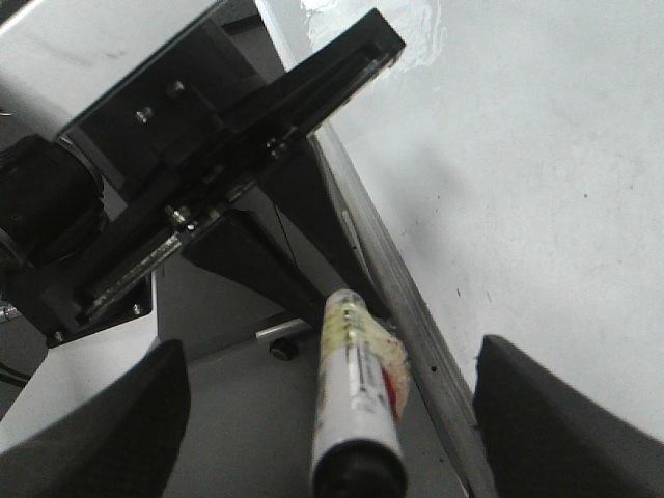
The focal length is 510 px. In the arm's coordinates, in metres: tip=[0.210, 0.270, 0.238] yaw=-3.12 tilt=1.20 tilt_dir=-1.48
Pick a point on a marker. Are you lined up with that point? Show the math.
Marker: pixel (358, 405)
Going straight down, the gripper lands at: (338, 376)
Gap right in the image ≈ 0.008 m
Gap up in the image ≈ -0.021 m
Image right, in the arm's axes = (cos(yaw), sin(yaw)) = (cos(-3.12), sin(-3.12)) = (-1.000, -0.022)
Image up, in the arm's axes = (-sin(yaw), cos(yaw)) = (0.022, -1.000)
Move = gap right × image right + gap up × image up = 0.008 × (-1.000, -0.022) + (-0.021) × (0.022, -1.000) = (-0.008, 0.021) m
Goal = tip + move = (0.210, 0.270) + (-0.008, 0.021) = (0.202, 0.291) m
Length of the move = √((-0.008)² + 0.021²) = 0.022 m
Lined up (within 0.02 m)? 0.022 ≥ 0.02, so no
